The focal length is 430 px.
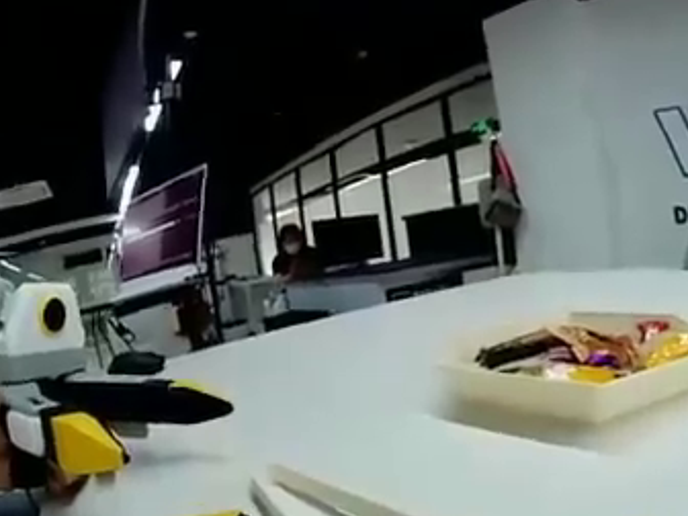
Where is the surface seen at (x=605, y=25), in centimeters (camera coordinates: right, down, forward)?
(160.4, -166.1, 220.7)

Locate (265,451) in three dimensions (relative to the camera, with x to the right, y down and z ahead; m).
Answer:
(-0.057, 0.125, 0.264)

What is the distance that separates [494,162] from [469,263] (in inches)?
27.43

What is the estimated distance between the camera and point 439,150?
4048 mm

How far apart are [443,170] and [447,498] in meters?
4.090

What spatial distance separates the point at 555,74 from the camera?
2.443 metres

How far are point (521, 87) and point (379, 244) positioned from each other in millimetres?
1665

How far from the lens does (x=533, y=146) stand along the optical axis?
2.607 metres

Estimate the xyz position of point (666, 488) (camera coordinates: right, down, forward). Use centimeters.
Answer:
(13.7, 9.7, 12.8)

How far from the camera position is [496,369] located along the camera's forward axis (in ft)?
0.913

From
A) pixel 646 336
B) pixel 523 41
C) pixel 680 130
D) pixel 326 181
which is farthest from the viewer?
pixel 326 181

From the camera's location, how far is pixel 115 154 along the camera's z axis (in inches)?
39.46

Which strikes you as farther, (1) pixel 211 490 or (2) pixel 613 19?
(2) pixel 613 19

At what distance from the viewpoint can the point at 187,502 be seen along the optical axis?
0.205m

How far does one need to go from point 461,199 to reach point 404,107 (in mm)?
1214

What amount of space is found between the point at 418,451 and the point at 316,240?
10.031 feet

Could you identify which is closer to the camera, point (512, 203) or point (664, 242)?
point (664, 242)

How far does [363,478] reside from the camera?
0.208 meters

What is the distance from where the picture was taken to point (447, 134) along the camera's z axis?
3930 mm

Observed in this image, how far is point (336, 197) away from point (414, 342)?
4.667 m

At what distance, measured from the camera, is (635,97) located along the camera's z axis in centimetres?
213.3

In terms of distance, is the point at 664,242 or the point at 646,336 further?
the point at 664,242

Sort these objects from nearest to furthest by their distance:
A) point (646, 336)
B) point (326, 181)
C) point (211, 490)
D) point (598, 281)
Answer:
point (211, 490) → point (646, 336) → point (598, 281) → point (326, 181)
